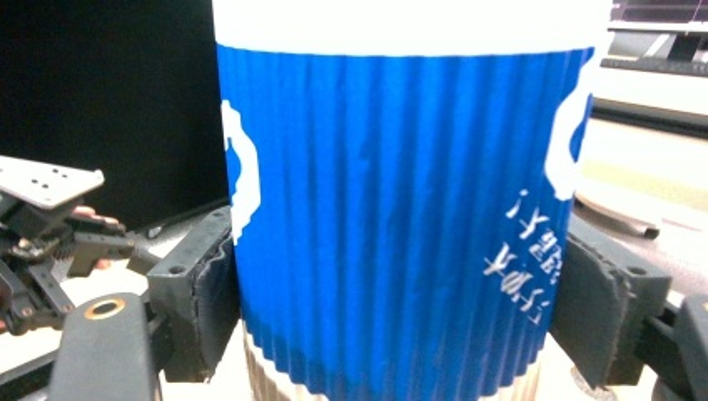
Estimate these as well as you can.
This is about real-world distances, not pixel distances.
The distance from the point at x=600, y=351 to the point at x=313, y=356 is 55 mm.
In the comparison between the point at x=49, y=244 and the point at x=518, y=67, the closer to the camera is the point at x=518, y=67.
As the crow flies, the point at x=278, y=316 to the point at x=389, y=380 is 22 mm.
In camera coordinates, the point at x=389, y=380 has a depth of 61 mm.
The point at x=278, y=316 is at a depth of 65 mm.
